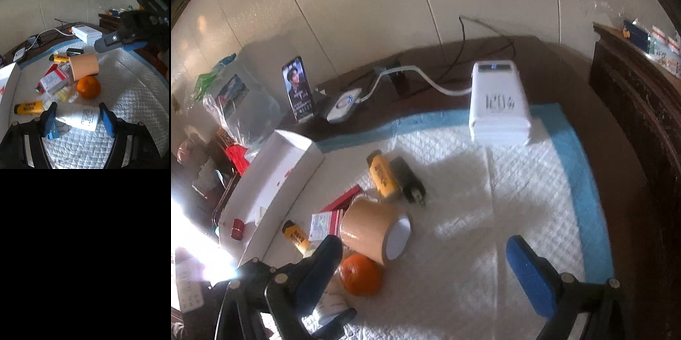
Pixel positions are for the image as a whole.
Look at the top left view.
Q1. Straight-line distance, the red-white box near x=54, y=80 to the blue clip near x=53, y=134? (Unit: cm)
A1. That's roughly 8.9 centimetres.

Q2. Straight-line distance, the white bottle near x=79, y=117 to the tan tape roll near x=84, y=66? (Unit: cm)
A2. That's roughly 8.4 centimetres.

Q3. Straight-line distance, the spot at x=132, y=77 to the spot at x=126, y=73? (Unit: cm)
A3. That's roughly 1.9 centimetres.

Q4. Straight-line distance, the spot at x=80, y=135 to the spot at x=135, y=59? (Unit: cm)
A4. That's roughly 25.7 centimetres.

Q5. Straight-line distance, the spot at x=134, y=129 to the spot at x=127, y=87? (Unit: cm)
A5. That's roughly 11.3 centimetres.

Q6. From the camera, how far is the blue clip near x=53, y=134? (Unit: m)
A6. Estimated at 0.098 metres.

